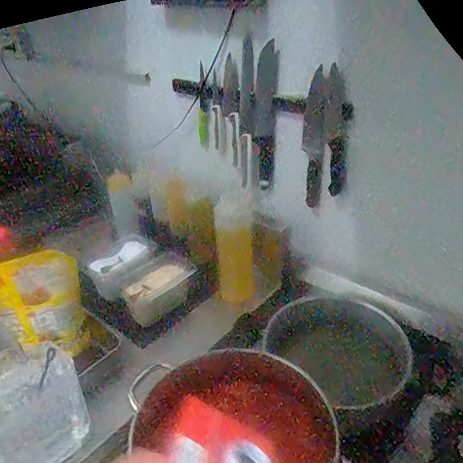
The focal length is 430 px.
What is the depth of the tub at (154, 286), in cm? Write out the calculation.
Edges: (131, 315), (189, 263)
Actual size: about 16.8 cm
Size in pixels = sqrt((189 - 131)^2 + (315 - 263)^2) = 78 px
Depth = focal length * actual size / size in pixels = 430 * 16.8 / 78 = 92.6 cm
